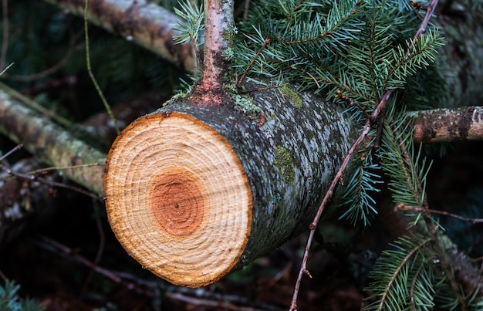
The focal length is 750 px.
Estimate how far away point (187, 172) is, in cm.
85.6
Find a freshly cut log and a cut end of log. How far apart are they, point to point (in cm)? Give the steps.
Freshly cut log: at (222, 181), depth: about 84.3 cm
Cut end of log: at (178, 199), depth: about 86.8 cm
Offset in the image plane: about 5.6 cm
Depth offset = 86.8 - 84.3 = 2.5 cm
Total distance = sqrt(offset in the image plane^2 + depth offset^2) = sqrt(5.6^2 + 2.5^2) = 6.1 cm
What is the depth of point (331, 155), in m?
0.968
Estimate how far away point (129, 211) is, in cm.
89.9
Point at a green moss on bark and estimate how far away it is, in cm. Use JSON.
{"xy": [285, 163], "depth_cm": 89.0}
